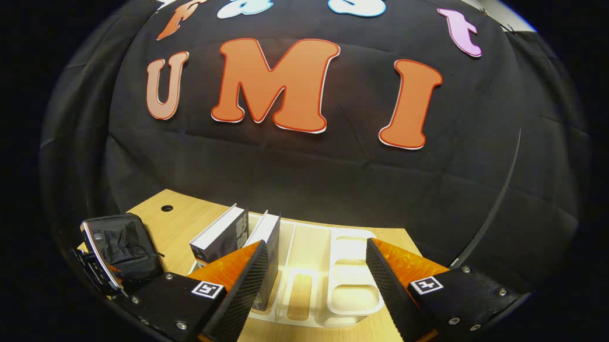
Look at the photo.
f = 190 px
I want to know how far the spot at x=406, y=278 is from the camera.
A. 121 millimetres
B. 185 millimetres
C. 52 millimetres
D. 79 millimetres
D
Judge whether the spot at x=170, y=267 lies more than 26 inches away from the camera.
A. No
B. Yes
A
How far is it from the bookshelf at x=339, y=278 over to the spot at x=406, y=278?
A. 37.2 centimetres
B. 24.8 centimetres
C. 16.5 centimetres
B
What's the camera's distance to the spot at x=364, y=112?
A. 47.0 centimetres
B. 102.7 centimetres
A
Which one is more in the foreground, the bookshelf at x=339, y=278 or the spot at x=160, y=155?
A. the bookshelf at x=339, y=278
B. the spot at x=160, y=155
A
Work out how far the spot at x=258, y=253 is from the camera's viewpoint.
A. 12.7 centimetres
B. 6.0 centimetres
A
